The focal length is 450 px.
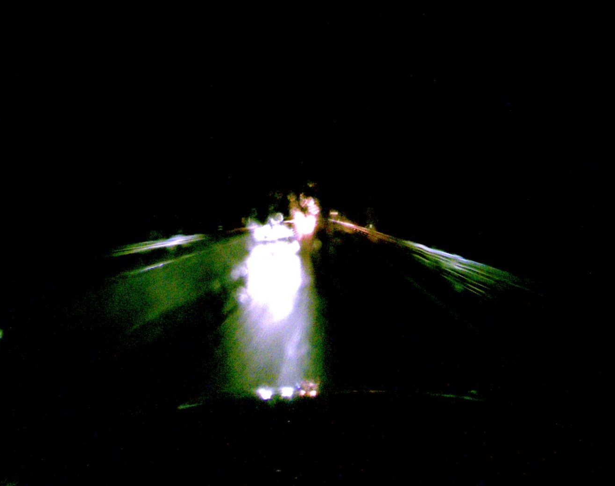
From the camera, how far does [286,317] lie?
281 inches

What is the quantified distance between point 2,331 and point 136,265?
8.58ft

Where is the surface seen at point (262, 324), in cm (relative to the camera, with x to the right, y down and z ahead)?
(-65, 117, 677)

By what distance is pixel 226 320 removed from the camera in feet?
22.7

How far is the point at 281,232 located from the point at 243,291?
17310 millimetres

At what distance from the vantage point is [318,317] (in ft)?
23.0

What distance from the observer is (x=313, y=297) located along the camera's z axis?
8621 millimetres

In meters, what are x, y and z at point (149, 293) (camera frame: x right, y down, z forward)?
(-2.27, 0.71, 6.72)

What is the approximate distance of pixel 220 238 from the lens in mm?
26419

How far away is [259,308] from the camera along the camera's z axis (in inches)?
299

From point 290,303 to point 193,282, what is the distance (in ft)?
12.3

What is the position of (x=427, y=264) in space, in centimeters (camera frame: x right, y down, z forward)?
(322, 58, 1211)

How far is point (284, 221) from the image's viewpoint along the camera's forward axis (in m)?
26.7

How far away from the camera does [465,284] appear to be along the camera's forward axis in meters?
8.60

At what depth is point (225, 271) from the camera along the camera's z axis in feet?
42.8

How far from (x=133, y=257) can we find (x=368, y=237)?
21.0 metres

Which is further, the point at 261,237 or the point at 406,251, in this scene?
the point at 261,237

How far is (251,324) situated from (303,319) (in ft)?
2.52

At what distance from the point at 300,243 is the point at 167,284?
1940 cm
